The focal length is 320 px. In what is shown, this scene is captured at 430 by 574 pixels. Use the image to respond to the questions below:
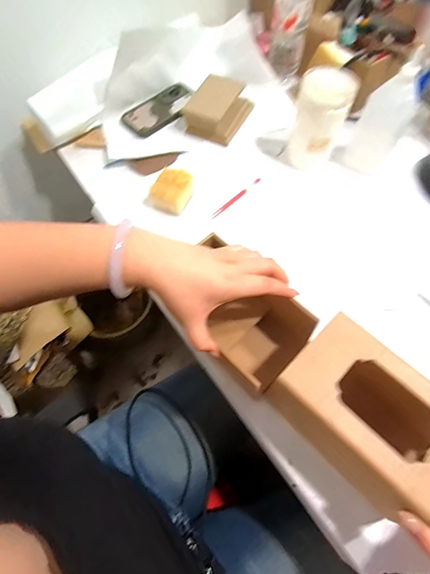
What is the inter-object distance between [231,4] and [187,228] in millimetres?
613

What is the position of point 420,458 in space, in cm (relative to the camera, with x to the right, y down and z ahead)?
(18.6, 15.5, 29.2)

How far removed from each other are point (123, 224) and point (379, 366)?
0.303 metres

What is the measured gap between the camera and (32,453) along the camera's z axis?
9.81 inches

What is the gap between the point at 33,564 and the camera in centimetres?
19.6

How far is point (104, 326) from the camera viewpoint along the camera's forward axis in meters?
1.074

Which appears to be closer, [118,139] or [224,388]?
[224,388]

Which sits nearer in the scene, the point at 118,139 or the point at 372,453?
the point at 372,453

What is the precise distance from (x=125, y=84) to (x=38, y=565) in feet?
2.338

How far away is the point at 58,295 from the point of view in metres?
0.349

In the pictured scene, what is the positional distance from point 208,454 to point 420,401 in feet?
1.231

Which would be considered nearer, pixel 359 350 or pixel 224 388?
pixel 359 350

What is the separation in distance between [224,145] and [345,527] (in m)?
0.625

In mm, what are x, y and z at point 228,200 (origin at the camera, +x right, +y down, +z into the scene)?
(24, -154, 575)

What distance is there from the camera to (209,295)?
338mm

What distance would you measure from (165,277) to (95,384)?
928 mm

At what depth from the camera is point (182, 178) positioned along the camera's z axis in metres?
0.545

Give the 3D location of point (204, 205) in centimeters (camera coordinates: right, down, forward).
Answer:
(-1.8, -14.4, 56.9)

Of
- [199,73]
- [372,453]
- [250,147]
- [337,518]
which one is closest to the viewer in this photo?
[372,453]

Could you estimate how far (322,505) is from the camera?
1.241ft

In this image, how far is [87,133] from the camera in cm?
64.3

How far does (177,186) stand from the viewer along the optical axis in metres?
0.543

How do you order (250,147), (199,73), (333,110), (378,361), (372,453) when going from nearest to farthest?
(372,453), (378,361), (333,110), (250,147), (199,73)
